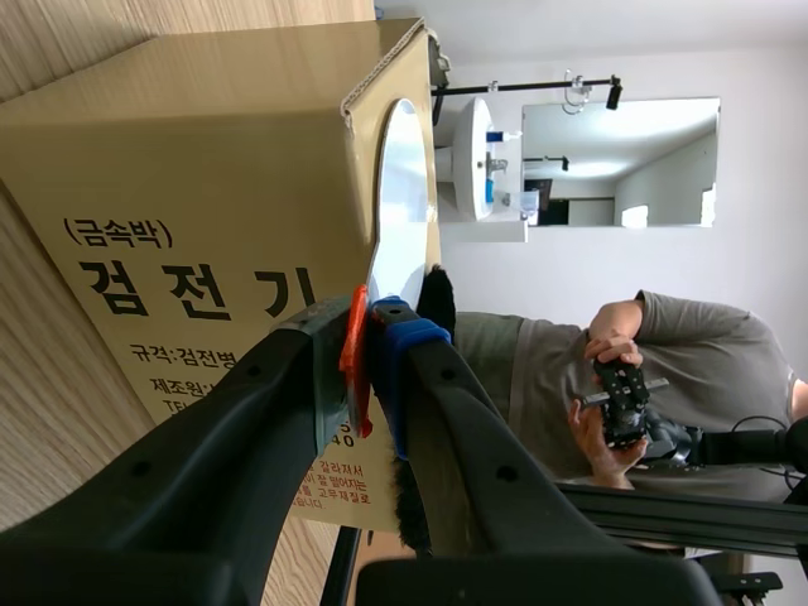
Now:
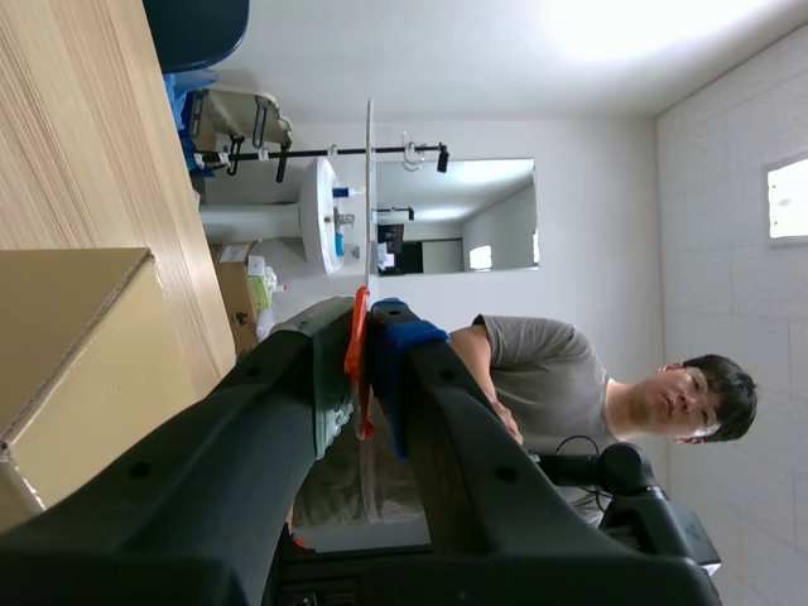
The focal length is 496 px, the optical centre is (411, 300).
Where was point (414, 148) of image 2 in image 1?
[583, 82]
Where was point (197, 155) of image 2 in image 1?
hidden
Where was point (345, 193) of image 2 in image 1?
[499, 138]
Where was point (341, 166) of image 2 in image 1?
[497, 109]
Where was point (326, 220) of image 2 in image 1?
[478, 165]
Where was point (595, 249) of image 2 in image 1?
[788, 205]
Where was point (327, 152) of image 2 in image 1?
[488, 88]
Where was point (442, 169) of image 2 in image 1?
[612, 106]
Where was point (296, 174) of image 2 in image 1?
[450, 117]
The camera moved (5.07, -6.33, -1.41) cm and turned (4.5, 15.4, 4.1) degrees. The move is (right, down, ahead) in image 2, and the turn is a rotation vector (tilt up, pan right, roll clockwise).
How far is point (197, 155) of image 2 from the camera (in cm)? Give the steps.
Match in image 1: hidden, so can't triangulate
Depth by eye ≈ 173.9 cm
